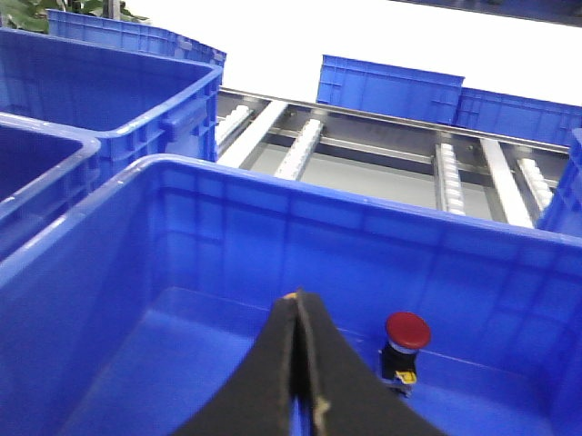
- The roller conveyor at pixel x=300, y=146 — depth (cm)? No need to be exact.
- Around 85 cm
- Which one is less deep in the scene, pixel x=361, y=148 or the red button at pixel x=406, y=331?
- The red button at pixel x=406, y=331
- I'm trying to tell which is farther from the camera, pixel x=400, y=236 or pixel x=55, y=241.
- Pixel x=400, y=236
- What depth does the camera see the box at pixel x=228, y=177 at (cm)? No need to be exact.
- Around 40 cm
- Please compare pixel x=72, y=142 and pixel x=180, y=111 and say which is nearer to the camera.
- Pixel x=72, y=142
